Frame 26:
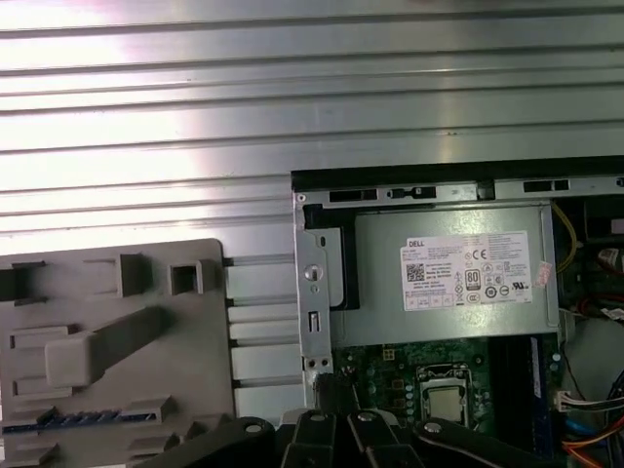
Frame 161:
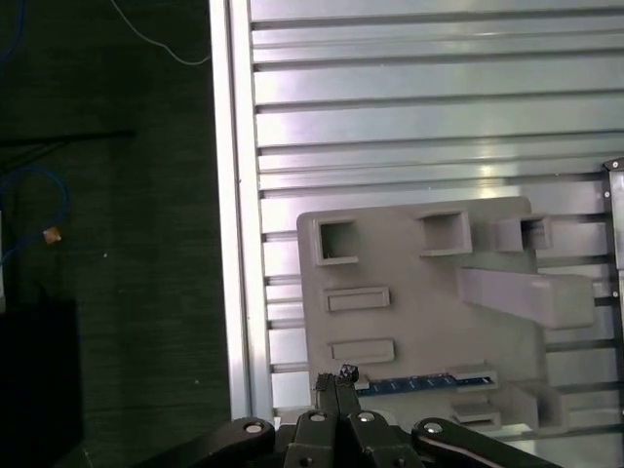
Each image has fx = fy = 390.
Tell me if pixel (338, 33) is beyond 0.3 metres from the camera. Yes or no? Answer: yes
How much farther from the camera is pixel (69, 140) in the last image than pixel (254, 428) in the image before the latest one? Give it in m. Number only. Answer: 0.994
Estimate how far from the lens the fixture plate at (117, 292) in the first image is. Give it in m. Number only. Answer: 0.332
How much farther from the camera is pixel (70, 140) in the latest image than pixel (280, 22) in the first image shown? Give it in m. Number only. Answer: 0.717
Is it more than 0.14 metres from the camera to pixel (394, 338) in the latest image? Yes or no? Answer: yes
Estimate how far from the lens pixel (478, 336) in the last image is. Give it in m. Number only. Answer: 0.349
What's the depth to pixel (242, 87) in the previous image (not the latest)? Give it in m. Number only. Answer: 0.384
